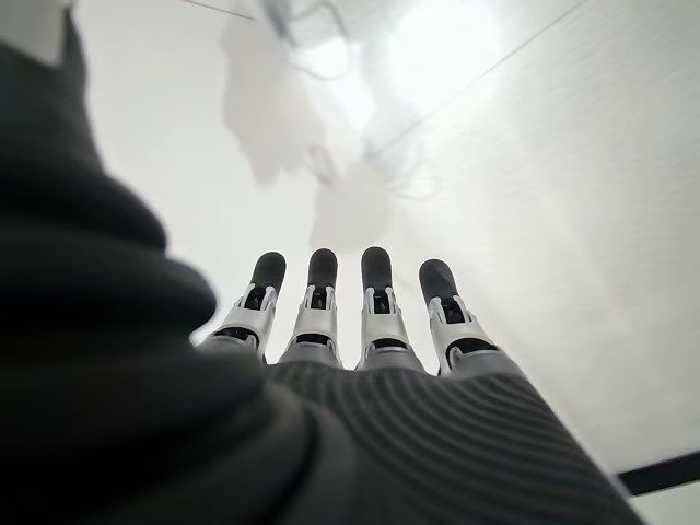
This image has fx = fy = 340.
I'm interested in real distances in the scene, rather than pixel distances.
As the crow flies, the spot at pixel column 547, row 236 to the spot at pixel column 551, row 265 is 5.1 centimeters.
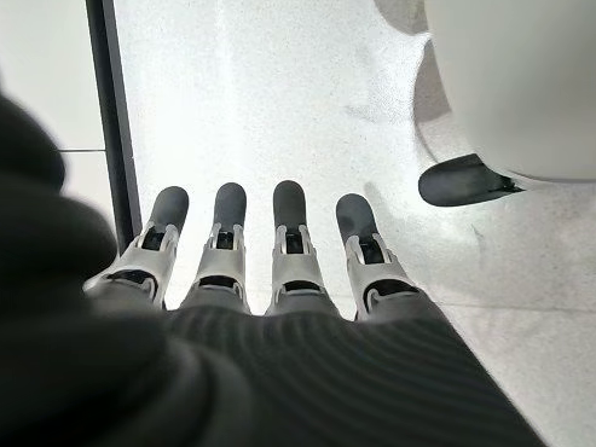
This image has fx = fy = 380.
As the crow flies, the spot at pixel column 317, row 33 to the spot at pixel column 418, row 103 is 17.0 centimeters.
